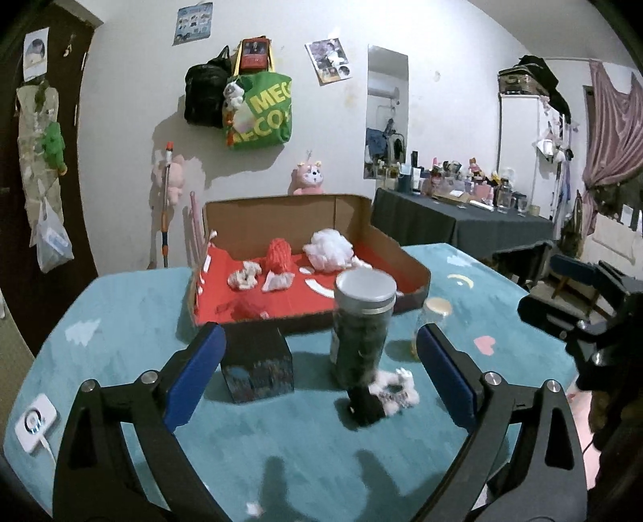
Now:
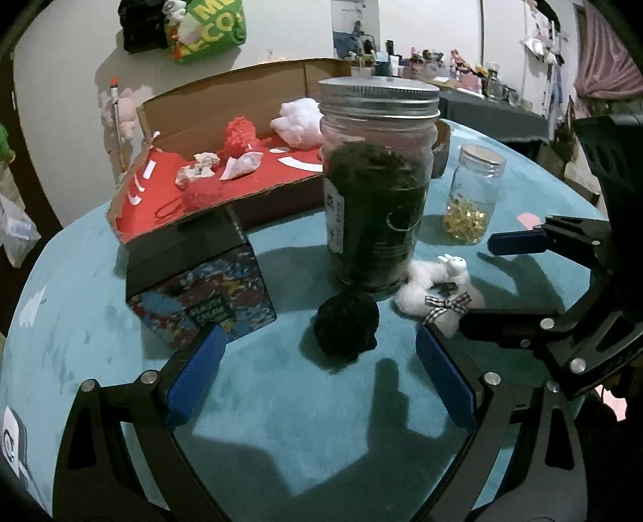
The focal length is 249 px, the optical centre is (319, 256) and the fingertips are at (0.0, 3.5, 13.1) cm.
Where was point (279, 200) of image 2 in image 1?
[305, 321]
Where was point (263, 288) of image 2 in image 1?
[291, 375]
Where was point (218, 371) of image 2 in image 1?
[255, 413]
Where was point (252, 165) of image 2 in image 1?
[286, 284]
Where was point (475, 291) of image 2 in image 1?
[414, 391]
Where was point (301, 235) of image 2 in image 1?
[315, 344]
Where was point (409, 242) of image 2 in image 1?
[373, 362]
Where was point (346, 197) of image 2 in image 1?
[340, 339]
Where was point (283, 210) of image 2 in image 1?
[306, 326]
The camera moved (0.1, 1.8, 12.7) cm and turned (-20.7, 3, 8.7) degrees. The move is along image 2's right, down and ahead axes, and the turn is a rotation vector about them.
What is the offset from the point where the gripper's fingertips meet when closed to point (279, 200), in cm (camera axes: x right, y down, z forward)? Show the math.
Same point in image 1: (305, 321)
Lens distortion: too large to triangulate
Depth by eye ≈ 20.4 cm
Right of the camera = (x - centre x) · depth / focal length = (279 - 319) · 20.4 / 249 = -3.3 cm
Down from the camera = (y - centre y) · depth / focal length = (200 - 256) · 20.4 / 249 = -4.6 cm
Offset = (right, down, depth) - fingertips = (-3.3, -4.6, 20.4) - (0.0, 3.5, 13.1) = (-3.3, -8.1, 7.3) cm
Between the fingers? no
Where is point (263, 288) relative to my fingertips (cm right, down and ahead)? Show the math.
Same point in image 1: (291, 375)
Lens distortion: small
Without the rotation = (291, 375) rotated by (20.7, -3, -8.7) degrees = (291, 281)
Disparity in x = 291 - 263 = 28 px
Pixels from centre = 291 - 319 = -28 px
Depth = (focal length · move right - pixels from centre · move ahead) / disparity = (249 · 0.1 - (-28) · 12.7) / 28 = (24.9 - (-355.6)) / 28 = 380.5 / 28 = 13.6 cm
Right of the camera = (x - centre x) · depth / focal length = (263 - 319) · 13.6 / 249 = -3.1 cm
Down from the camera = (y - centre y) · depth / focal length = (288 - 256) · 13.6 / 249 = 1.7 cm
Offset = (right, down, depth) - fingertips = (-3.1, 1.7, 13.6) - (0.0, 3.5, 13.1) = (-3.1, -1.8, 0.5) cm
Between the fingers? maybe
